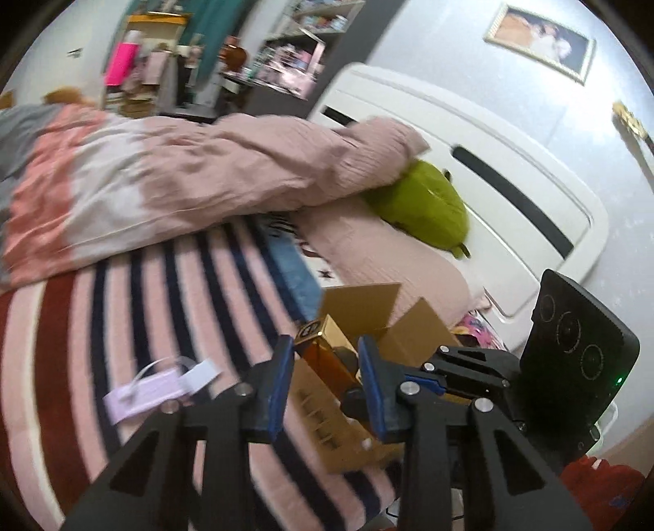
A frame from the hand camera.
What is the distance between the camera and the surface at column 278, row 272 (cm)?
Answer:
49.5cm
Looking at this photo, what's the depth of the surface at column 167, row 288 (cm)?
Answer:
35.0cm
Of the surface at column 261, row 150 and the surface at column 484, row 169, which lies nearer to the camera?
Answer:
the surface at column 261, row 150
